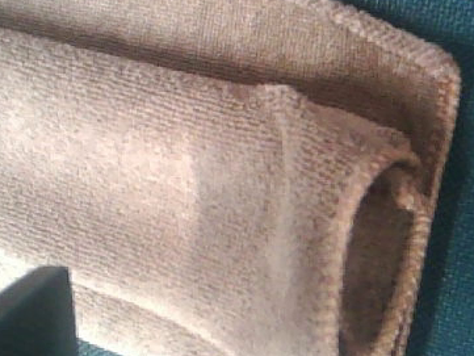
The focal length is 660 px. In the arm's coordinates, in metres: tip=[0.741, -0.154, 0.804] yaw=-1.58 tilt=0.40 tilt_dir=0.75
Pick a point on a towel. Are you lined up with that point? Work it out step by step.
Towel: pixel (151, 174)
Spot straight below the gripper: (311, 306)
Error right in the picture ≈ -0.039 m
Error up in the picture ≈ 0.022 m
Picture right, in the arm's axes = (cos(yaw), sin(yaw)) = (cos(-1.58), sin(-1.58)) = (-0.009, -1.000)
Picture up, in the arm's axes = (-sin(yaw), cos(yaw)) = (1.000, -0.009)
Move = error right × picture right + error up × picture up = -0.039 × (-0.009, -1.000) + 0.022 × (1.000, -0.009) = (0.022, 0.039) m
Target = tip + move = (0.741, -0.154) + (0.022, 0.039) = (0.763, -0.115) m
Length of the move = √(0.022² + 0.039²) = 0.045 m
Lined up (within 0.02 m)? 0.045 ≥ 0.02, so no
